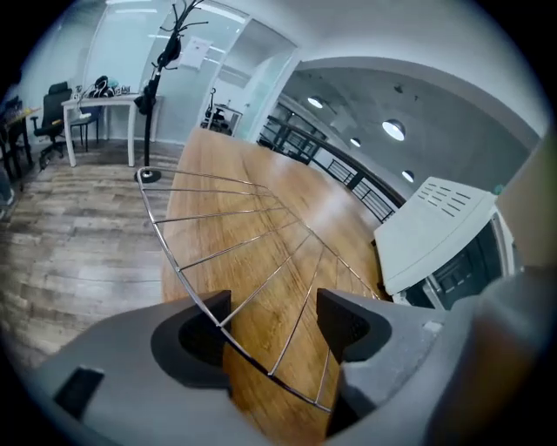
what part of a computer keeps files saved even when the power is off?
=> the storage drive, like an ssd or hard drive
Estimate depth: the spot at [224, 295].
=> It's 9.5 cm away.
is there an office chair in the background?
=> yes, there is
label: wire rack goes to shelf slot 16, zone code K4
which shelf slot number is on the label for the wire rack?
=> the label says shelf slot 16.
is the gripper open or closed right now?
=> open, with the jaws apart
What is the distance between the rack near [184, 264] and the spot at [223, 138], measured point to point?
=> Best guess: 44.0 cm.
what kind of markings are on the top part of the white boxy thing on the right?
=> it has rows of short dark slots that look like vents.
